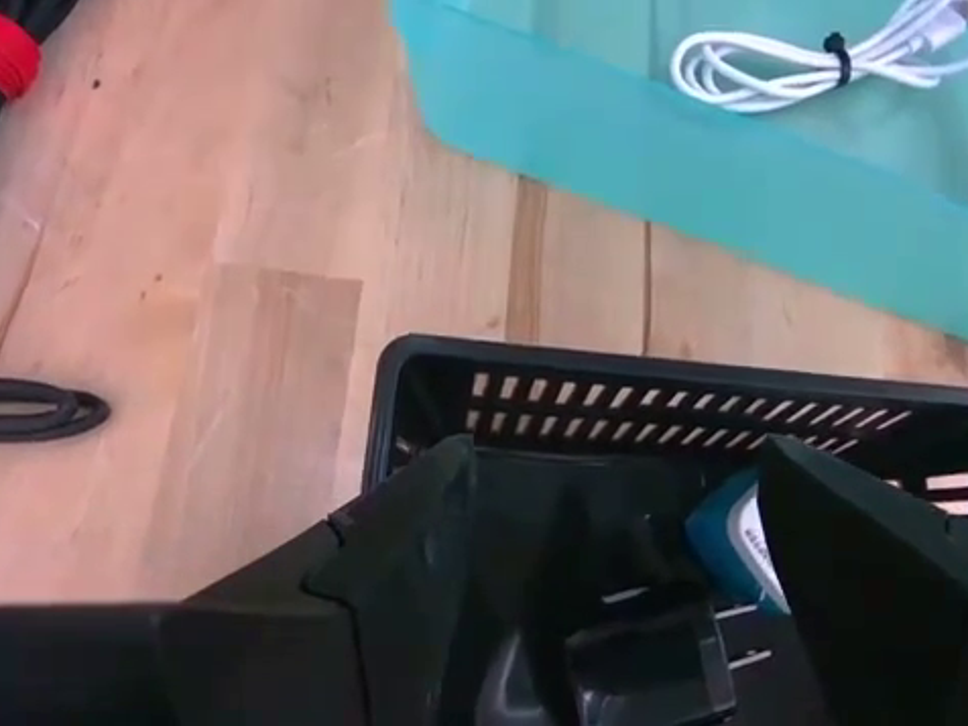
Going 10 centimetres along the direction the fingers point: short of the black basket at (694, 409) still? No.
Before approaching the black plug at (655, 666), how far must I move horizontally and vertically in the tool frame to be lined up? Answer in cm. You'd move 1.0 centimetres right and 6.5 centimetres down.
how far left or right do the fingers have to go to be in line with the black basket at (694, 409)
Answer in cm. Close to 2.1 centimetres right.
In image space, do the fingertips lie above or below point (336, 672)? The fingertips appear above point (336, 672) in the image.
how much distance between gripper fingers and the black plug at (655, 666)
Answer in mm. It's 69 millimetres.
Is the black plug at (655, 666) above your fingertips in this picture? No.
